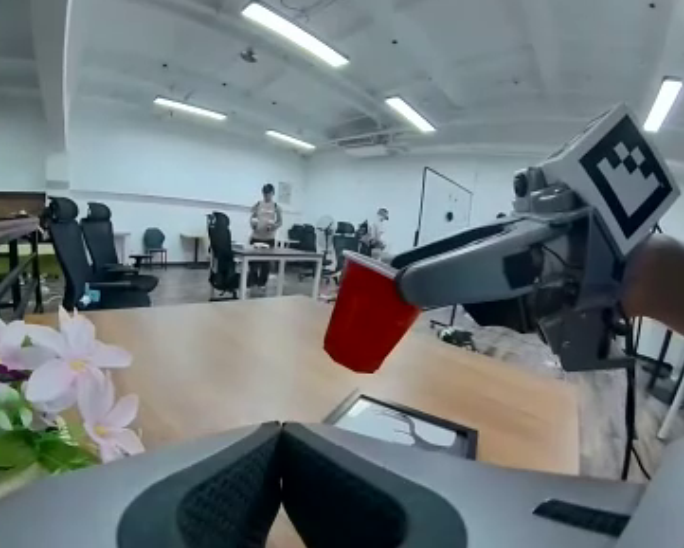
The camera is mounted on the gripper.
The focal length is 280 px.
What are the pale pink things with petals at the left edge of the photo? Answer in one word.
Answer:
Flowers
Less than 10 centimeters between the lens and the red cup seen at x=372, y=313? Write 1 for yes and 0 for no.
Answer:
0
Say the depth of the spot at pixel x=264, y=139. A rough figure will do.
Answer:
About 606 centimeters from the camera.
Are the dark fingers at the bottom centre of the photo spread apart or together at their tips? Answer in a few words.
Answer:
Together at the tips
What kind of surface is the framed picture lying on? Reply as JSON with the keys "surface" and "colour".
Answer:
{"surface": "table", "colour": "light brown"}
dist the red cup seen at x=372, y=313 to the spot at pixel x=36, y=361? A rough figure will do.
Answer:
Best guess: 23 centimeters.
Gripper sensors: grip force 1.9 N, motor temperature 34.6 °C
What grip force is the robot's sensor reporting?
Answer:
The reported grip force is 1.9 N.
